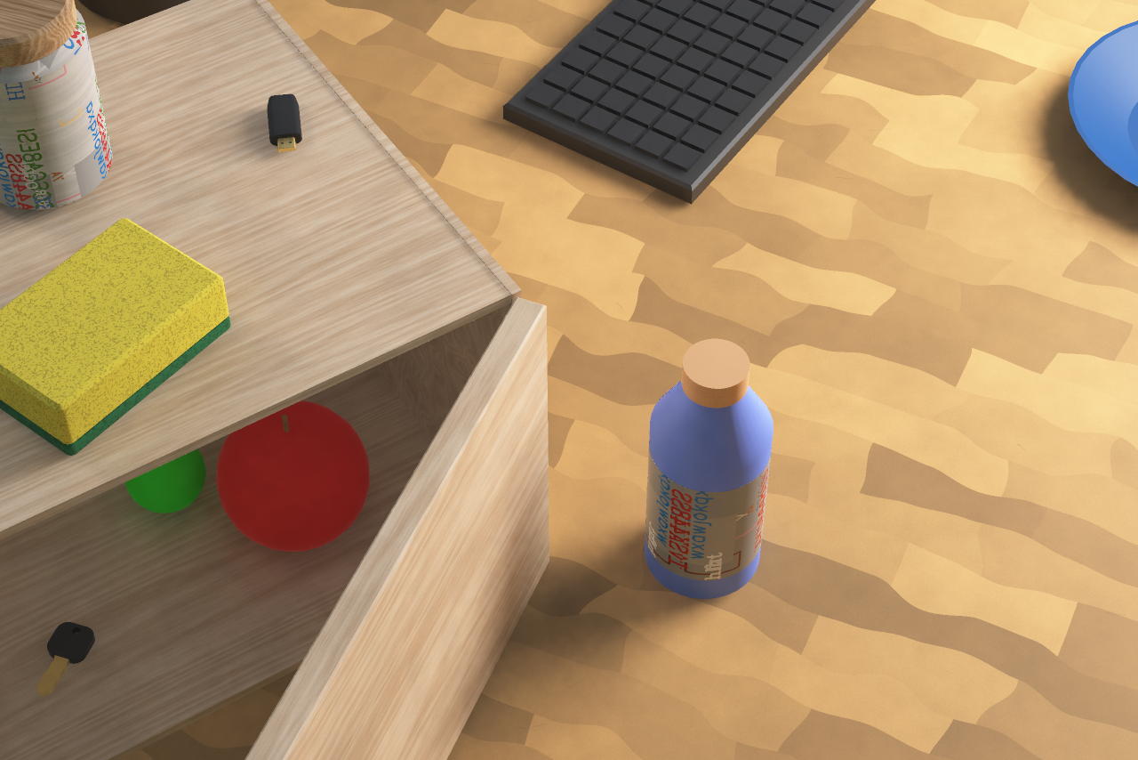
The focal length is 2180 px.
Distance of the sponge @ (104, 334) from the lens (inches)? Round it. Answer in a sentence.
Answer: Along the camera's viewing axis, the sponge @ (104, 334) is 35 in out.
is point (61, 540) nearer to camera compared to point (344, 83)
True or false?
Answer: true
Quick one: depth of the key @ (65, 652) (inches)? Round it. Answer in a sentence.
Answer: From the lens, the key @ (65, 652) is about 40 in away.
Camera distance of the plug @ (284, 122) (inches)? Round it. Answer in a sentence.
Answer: The plug @ (284, 122) has a depth from the camera of 39 in.
